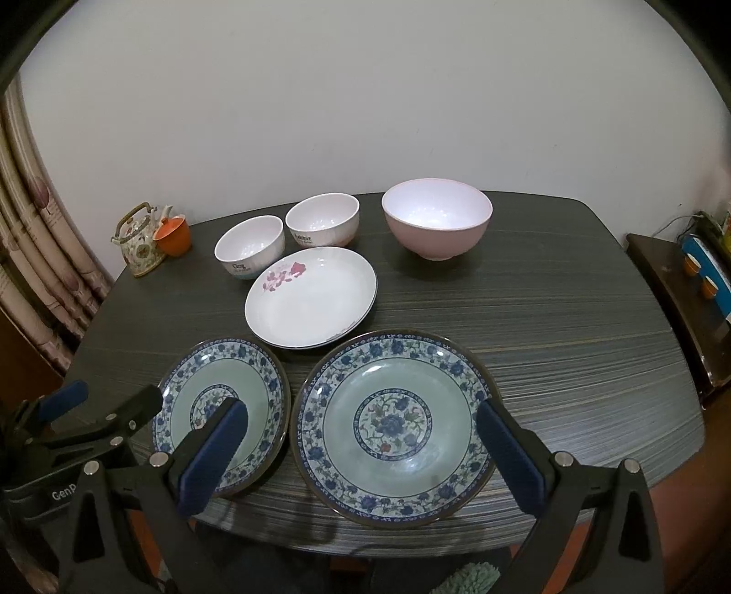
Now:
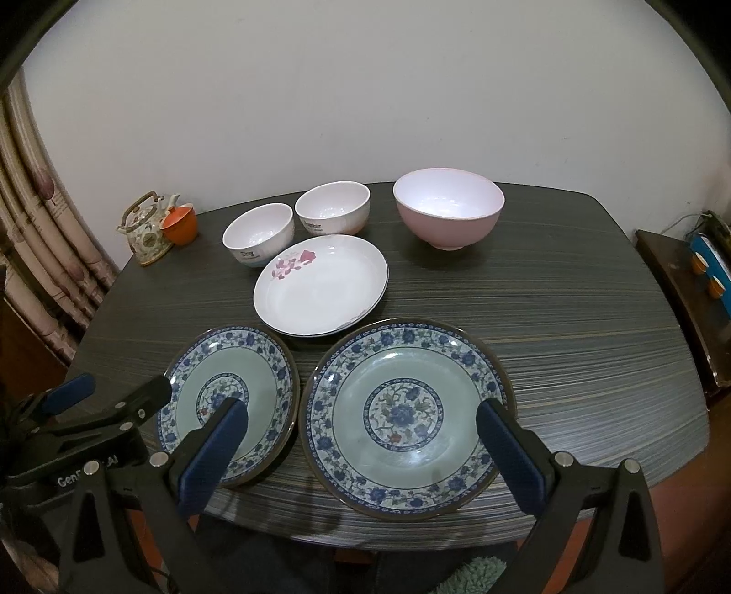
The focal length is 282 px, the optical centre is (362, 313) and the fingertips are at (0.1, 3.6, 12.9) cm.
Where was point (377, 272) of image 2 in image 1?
[365, 283]
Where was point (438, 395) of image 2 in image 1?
[427, 405]
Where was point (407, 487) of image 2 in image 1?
[397, 496]
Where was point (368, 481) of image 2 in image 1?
[358, 490]
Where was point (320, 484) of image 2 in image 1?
[312, 493]
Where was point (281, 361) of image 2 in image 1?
[272, 373]
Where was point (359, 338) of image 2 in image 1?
[348, 350]
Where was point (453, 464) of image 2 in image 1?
[443, 472]
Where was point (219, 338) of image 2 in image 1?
[212, 350]
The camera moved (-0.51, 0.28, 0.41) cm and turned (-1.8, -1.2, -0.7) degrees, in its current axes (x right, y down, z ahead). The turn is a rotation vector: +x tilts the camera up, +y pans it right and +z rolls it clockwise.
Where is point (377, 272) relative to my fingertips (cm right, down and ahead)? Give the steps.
Match in image 1: (365, 283)
Lens distortion: small
Without the rotation = (365, 283) rotated by (1.8, 1.2, 0.7) degrees = (371, 274)
Parallax in x = 371 − 377 = -6 px, too small to triangulate
Depth ≈ 34.1 cm
Right of the camera ≈ 1.7 cm
Down from the camera ≈ -5.1 cm
From the fingertips = (right, down, depth) − fingertips = (1.7, -5.1, 34.1) − (0.1, 3.6, 12.9) = (1.6, -8.7, 21.2) cm
Between the fingers? no
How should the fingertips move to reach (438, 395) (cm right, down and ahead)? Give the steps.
Match in image 1: (427, 405)
Lens distortion: small
Without the rotation = (427, 405) rotated by (1.8, 1.2, 0.7) degrees = (432, 397)
Parallax in x = 432 − 438 = -6 px, too small to triangulate
Depth ≈ 24.7 cm
Right of the camera ≈ 7.0 cm
Down from the camera ≈ 7.6 cm
From the fingertips = (right, down, depth) − fingertips = (7.0, 7.6, 24.7) − (0.1, 3.6, 12.9) = (6.9, 4.0, 11.8) cm
Between the fingers? no
